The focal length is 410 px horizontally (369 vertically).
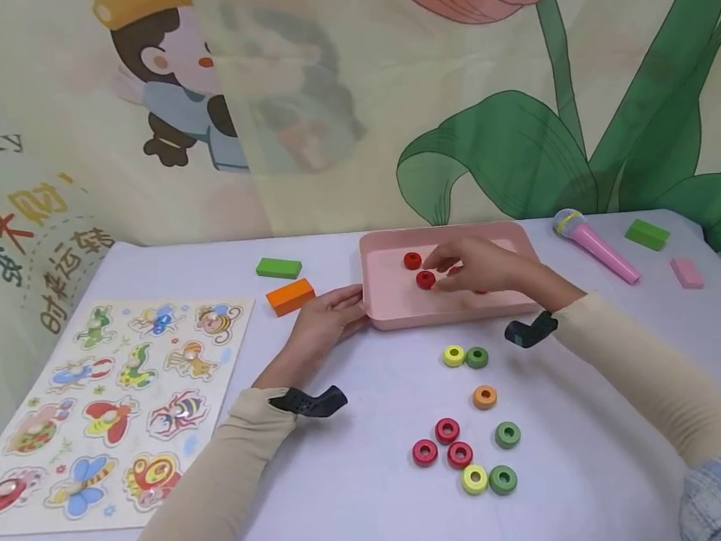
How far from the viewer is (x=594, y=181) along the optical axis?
0.626 metres

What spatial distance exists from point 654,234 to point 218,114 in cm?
68.6

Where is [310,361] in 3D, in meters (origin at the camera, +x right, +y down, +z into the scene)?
(-0.053, 0.112, 0.474)

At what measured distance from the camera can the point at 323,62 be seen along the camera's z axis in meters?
0.491

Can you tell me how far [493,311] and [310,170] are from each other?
35.4 cm

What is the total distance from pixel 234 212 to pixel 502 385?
495 millimetres

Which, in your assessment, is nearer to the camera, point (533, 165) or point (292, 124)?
point (292, 124)

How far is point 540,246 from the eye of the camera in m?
0.657

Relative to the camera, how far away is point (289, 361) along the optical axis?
0.465 meters

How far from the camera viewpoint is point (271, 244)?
0.735 m

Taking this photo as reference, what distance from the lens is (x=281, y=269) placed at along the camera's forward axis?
0.651 m

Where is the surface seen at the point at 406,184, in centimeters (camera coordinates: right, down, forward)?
(7.2, -15.1, 64.1)

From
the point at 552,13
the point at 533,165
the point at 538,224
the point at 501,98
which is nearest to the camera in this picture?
the point at 552,13

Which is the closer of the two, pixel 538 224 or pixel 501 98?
pixel 501 98

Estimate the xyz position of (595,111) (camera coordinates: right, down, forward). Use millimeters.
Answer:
(340, -259, 540)

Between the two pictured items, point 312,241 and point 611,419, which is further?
point 312,241

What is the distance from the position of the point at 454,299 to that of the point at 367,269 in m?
0.147

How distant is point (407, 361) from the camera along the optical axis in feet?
1.755

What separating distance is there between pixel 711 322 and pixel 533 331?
12.72 inches

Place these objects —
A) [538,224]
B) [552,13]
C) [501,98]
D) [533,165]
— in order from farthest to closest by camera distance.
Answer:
[538,224] → [533,165] → [501,98] → [552,13]

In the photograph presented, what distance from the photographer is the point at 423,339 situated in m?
0.552

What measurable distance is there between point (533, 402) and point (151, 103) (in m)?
0.613

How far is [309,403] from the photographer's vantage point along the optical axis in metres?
0.440
